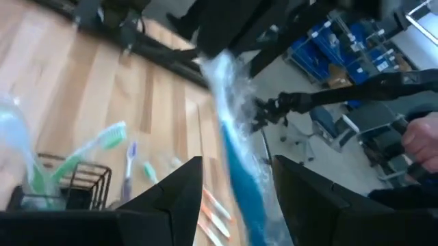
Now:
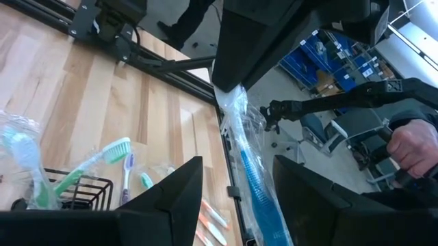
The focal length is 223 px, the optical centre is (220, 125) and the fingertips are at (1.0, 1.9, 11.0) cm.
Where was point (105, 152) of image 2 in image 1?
[101, 136]
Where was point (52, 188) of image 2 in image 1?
[48, 174]
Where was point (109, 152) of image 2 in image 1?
[104, 137]
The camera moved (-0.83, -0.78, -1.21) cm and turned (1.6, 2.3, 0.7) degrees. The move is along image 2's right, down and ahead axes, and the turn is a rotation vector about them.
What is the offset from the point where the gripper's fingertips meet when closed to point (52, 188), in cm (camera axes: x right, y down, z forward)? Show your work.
Same point in image 1: (48, 174)
Lens distortion: small
Without the rotation = (48, 174) rotated by (-1.6, -2.3, -0.7) degrees = (33, 185)
Parallax in x = 33 - 52 = -19 px
Pixels from centre = 33 - 220 = -187 px
Depth = (focal length × move right - pixels from centre × move ahead) / parallax = (223 × (-0.83) - (-187) × (-1.21)) / (-19) = (-185.09 - 226.27) / (-19) = -411.36 / (-19) = 21.7 cm
Right of the camera ≈ -16.6 cm
Down from the camera ≈ 6.3 cm
Offset = (right, down, depth) - fingertips = (-16.6, 6.3, 21.7) - (1.0, 1.9, 11.0) = (-17.6, 4.4, 10.7) cm
If I closed now, would that point be between the fingertips? no
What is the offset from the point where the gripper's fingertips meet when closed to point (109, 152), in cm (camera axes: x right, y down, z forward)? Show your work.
Same point in image 1: (104, 137)
Lens distortion: small
Without the rotation = (104, 137) rotated by (-1.6, -2.3, -0.7) degrees = (92, 145)
Parallax in x = 92 - 109 = -17 px
Pixels from centre = 92 - 220 = -128 px
Depth = (focal length × move right - pixels from centre × move ahead) / parallax = (223 × (-0.83) - (-128) × (-1.21)) / (-17) = (-185.09 - 154.88) / (-17) = -339.97 / (-17) = 20.0 cm
Right of the camera ≈ -10.1 cm
Down from the camera ≈ 2.5 cm
Offset = (right, down, depth) - fingertips = (-10.1, 2.5, 20.0) - (1.0, 1.9, 11.0) = (-11.1, 0.6, 9.0) cm
If I closed now, would that point be between the fingertips? no
